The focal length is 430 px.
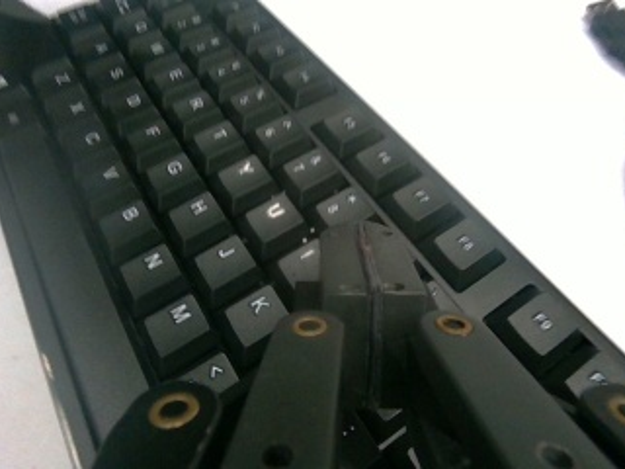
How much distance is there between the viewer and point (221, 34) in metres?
0.180

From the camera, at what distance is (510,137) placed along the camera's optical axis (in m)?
0.171

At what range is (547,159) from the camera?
165 millimetres

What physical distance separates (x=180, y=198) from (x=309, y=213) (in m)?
0.041

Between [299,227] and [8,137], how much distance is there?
0.110 m

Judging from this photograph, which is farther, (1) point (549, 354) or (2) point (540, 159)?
(2) point (540, 159)

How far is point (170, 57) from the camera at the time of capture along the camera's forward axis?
0.167 meters

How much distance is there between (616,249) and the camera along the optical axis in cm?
14.5

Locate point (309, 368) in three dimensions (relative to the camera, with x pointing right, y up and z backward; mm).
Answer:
(0, -19, -61)

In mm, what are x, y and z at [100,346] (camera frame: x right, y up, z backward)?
(-55, -29, -110)

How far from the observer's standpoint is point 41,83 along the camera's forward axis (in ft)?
0.531

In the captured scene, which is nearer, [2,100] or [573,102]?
[2,100]

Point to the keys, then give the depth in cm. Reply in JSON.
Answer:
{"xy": [174, 174], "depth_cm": 13.6}

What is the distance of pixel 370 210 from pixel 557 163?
3.49 inches

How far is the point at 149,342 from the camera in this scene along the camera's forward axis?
0.110 metres

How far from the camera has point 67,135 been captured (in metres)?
0.147

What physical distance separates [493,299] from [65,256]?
122 millimetres

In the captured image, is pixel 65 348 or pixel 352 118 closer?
pixel 65 348
